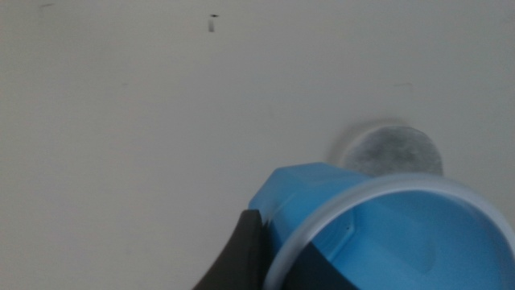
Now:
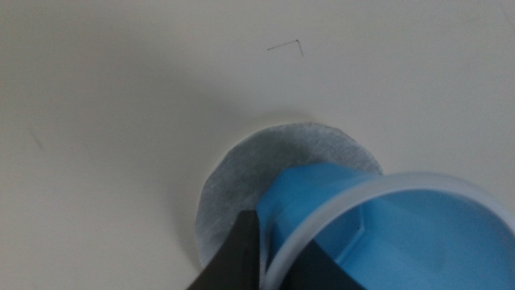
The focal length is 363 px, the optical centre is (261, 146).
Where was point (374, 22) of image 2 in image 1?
[450, 79]
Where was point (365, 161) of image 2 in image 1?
[437, 152]
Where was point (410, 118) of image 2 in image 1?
[463, 133]
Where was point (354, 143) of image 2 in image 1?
[432, 141]
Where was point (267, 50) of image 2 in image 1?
[393, 85]
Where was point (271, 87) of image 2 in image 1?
[392, 104]
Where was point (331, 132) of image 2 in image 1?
[421, 133]
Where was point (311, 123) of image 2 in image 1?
[411, 127]
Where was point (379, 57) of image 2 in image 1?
[450, 98]
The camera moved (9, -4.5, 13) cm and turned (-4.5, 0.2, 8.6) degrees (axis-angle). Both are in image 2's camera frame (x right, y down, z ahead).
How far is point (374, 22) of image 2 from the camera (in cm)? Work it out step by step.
Match in image 1: (450, 79)
Lens distortion: small
Without the rotation = (450, 79) rotated by (4.5, -0.2, -8.6) degrees = (438, 21)
Disparity in x = 438 - 374 = 64 px
Pixels from centre = 438 - 261 = 177 px
Depth = (focal length · move right - pixels from centre · move ahead) / disparity = (363 · 9 - 177 · 13) / 64 = (3267 - 2301) / 64 = 966 / 64 = 15.1 cm
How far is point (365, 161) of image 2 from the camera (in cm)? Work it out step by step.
Match in image 1: (437, 152)
Lens distortion: small
Without the rotation = (437, 152) rotated by (4.5, -0.2, -8.6) degrees = (433, 97)
Disparity in x = 433 - 365 = 68 px
Pixels from centre = 433 - 261 = 172 px
Depth = (focal length · move right - pixels from centre · move ahead) / disparity = (363 · 9 - 172 · 13) / 68 = (3267 - 2236) / 68 = 1031 / 68 = 15.2 cm
